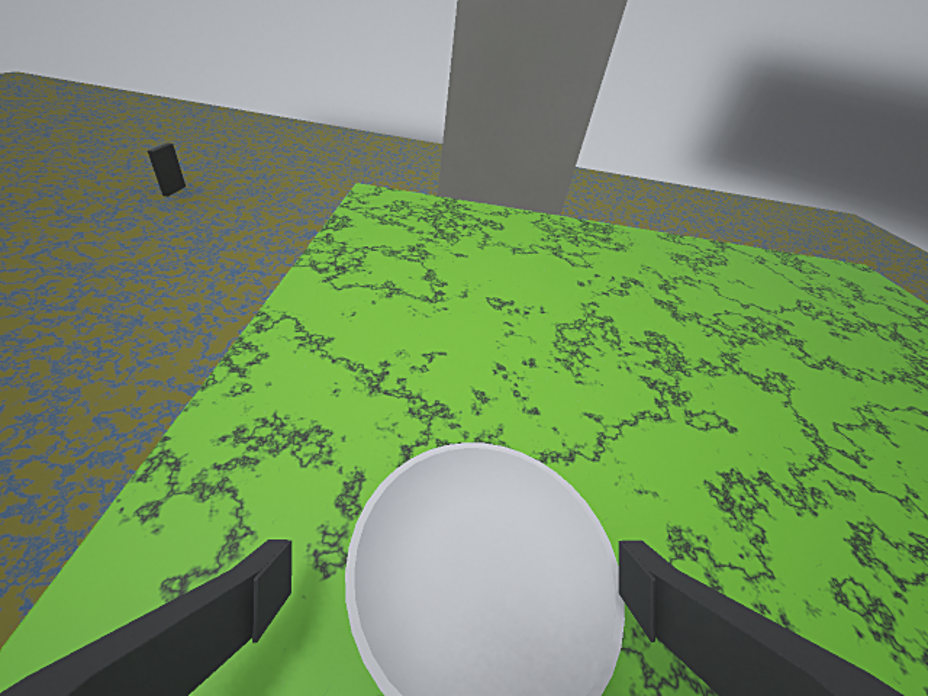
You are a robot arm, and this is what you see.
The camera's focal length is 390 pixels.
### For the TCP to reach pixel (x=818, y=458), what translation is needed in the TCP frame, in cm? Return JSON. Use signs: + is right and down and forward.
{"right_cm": 22, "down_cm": -1, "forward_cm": 11}

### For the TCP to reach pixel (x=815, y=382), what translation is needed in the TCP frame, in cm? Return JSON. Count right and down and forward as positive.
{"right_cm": 28, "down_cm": -5, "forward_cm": 17}

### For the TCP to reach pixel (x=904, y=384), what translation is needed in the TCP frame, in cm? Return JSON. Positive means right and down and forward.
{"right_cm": 36, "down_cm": -5, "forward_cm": 18}

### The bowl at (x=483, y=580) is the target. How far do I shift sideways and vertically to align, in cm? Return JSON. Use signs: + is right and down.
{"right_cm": 1, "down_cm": 2}

